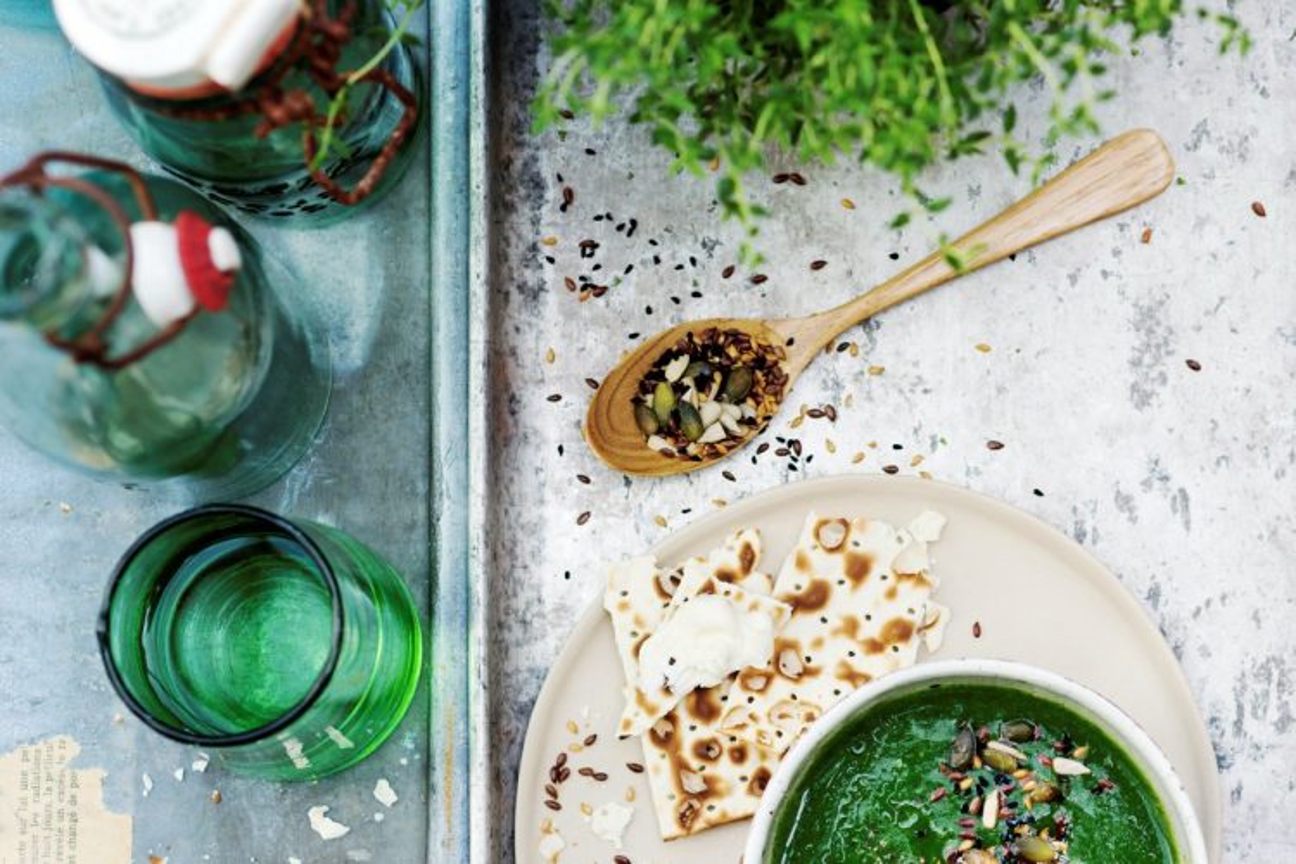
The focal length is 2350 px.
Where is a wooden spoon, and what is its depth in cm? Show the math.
Pixel: (814, 332)
Opposite edges: (586, 436), (1167, 151)
Size in the image = √((1167 − 586)² + (436 − 151)²) = 647 px
Real size ≈ 21.6 cm
Depth = focal length × real size ÷ size in the image = 2350 × 21.6 ÷ 647 = 78.5 cm
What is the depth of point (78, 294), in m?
0.68
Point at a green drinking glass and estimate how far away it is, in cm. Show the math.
Pixel: (261, 640)
Opposite edges: (109, 591), (413, 692)
Size in the image = √((413 − 109)² + (692 − 591)²) = 320 px
Real size ≈ 10.4 cm
Depth = focal length × real size ÷ size in the image = 2350 × 10.4 ÷ 320 = 76.4 cm
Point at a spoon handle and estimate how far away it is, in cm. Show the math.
Pixel: (1029, 220)
Opposite edges: (807, 334), (1167, 151)
Size in the image = √((1167 − 807)² + (334 − 151)²) = 404 px
Real size ≈ 13.4 cm
Depth = focal length × real size ÷ size in the image = 2350 × 13.4 ÷ 404 = 77.9 cm
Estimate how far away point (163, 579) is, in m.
0.75
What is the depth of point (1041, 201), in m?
0.78
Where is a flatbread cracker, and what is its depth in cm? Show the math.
Pixel: (838, 624)
Opposite edges: (749, 740), (932, 514)
Size in the image = √((932 − 749)² + (740 − 514)²) = 291 px
Real size ≈ 9.5 cm
Depth = focal length × real size ÷ size in the image = 2350 × 9.5 ÷ 291 = 76.7 cm
